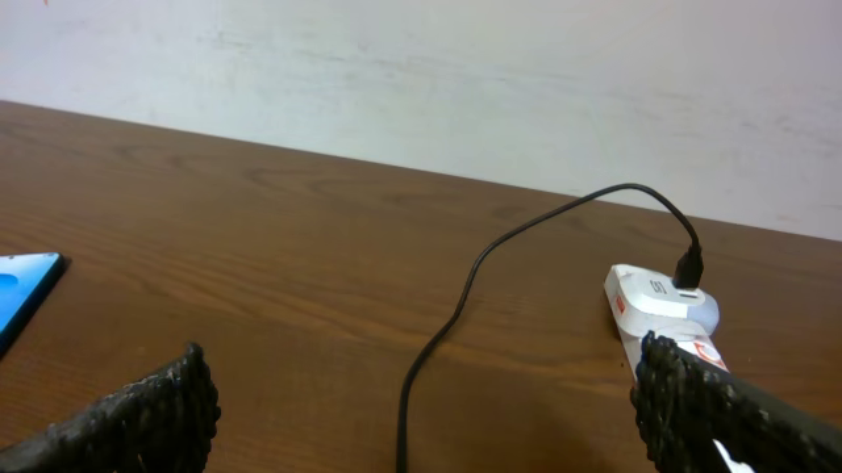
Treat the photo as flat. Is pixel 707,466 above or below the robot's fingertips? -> below
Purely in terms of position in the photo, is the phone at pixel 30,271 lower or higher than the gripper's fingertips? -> higher
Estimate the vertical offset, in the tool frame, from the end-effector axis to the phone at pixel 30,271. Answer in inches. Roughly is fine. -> down by 4 in
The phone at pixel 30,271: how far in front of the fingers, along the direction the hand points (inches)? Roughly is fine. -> 9 in
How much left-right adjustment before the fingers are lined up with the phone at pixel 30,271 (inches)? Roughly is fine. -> left by 12 in
